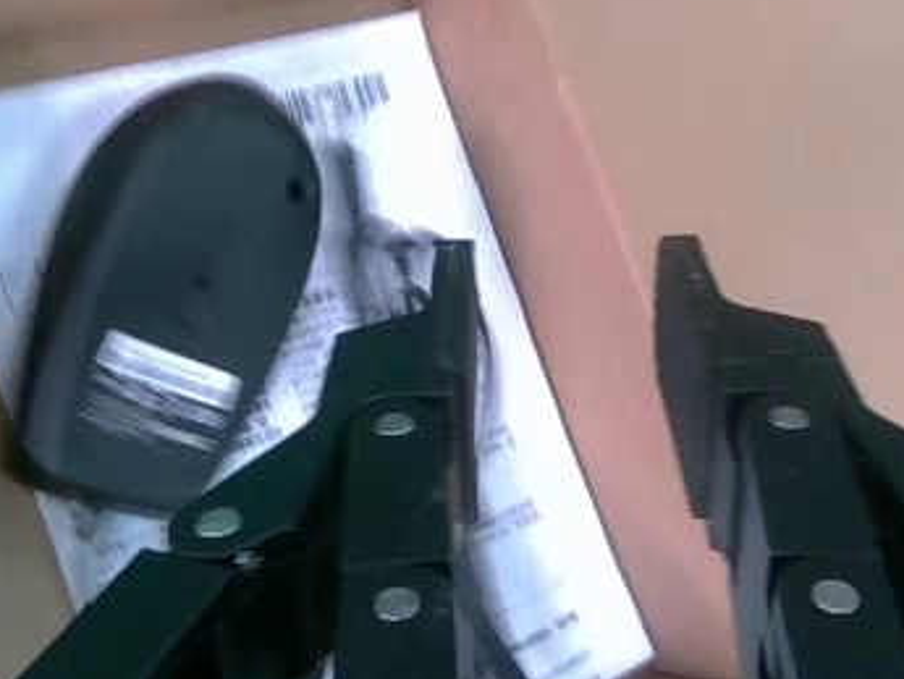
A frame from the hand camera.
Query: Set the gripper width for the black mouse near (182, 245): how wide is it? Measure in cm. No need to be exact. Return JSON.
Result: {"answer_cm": 6}
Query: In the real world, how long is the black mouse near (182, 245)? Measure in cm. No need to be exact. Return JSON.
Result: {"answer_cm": 10}
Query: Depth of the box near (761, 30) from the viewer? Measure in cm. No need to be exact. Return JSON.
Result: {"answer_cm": 35}
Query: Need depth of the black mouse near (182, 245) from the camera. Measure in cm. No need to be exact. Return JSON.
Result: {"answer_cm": 26}
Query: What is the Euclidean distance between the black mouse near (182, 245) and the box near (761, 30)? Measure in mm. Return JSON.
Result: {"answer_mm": 188}
